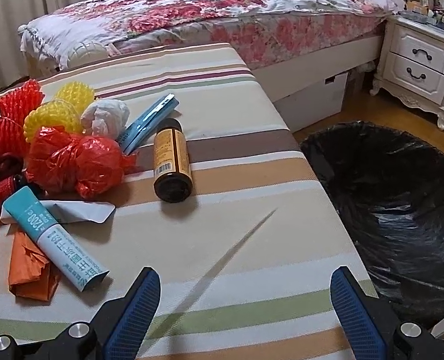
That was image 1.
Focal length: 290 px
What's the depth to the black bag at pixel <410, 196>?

36.5 centimetres.

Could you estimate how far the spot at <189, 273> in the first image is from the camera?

14.5 centimetres.

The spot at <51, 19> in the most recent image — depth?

96.6 centimetres.

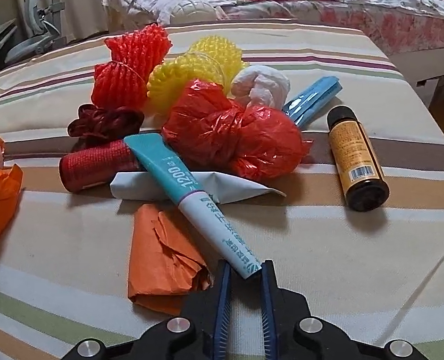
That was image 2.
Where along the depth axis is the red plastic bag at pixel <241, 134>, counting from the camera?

15.0 centimetres.

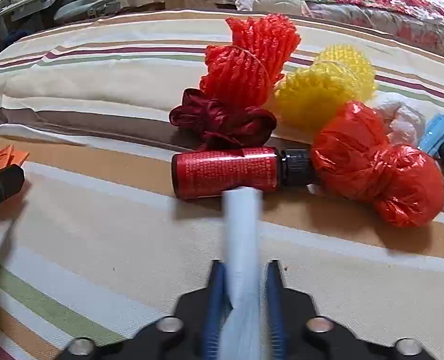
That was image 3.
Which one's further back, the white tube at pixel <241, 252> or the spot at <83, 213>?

The spot at <83, 213>.

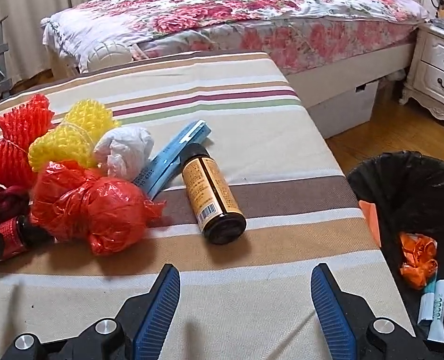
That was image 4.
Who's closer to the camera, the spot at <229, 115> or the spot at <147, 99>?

The spot at <229, 115>.

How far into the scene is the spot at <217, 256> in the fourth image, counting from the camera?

15.2 centimetres.

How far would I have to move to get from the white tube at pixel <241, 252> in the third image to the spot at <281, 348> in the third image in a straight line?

5.2 centimetres.

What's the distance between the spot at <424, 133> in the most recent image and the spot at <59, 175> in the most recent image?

168.5 centimetres.

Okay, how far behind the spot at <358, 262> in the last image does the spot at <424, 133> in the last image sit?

116.7 centimetres.

